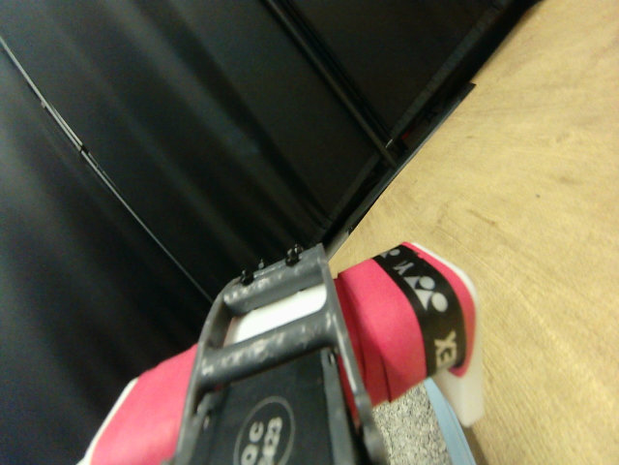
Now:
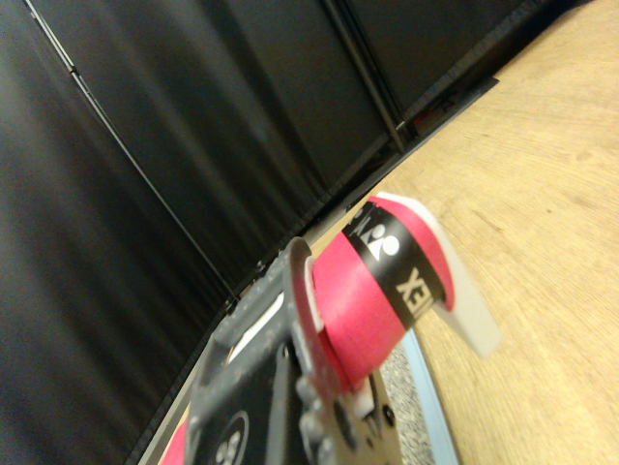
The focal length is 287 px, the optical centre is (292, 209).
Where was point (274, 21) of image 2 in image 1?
[256, 73]
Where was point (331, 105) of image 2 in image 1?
[321, 135]
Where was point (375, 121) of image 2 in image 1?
[366, 143]
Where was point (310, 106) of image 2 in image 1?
[302, 139]
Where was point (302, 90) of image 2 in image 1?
[292, 127]
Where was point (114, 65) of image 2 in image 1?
[121, 135]
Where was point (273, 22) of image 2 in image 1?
[256, 74]
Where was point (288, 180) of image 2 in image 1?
[293, 212]
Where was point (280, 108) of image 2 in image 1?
[275, 147]
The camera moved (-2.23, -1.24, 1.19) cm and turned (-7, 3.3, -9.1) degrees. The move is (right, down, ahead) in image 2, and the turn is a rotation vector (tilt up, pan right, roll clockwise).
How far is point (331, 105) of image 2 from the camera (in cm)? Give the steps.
In image 1: (321, 135)
Lens distortion: small
Without the rotation = (321, 135) rotated by (7, -3.3, 9.1) degrees = (320, 101)
Shift in x = 320 − 331 = -11 px
Pixels from centre = 320 − 292 = 28 px
Depth = (focal length × move right − pixels from centre × move ahead) / shift = (287 × (-2.23) − 28 × 1.19) / (-11) = (-640.01 − 33.32) / (-11) = -673.33 / (-11) = 61.2 cm
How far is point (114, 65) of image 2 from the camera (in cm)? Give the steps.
In image 1: (121, 135)
Lens distortion: small
Without the rotation = (121, 135) rotated by (7, -3.3, 9.1) degrees = (107, 62)
Shift in x = 107 − 114 = -7 px, too small to triangulate
Estimated depth ≈ 57.6 cm
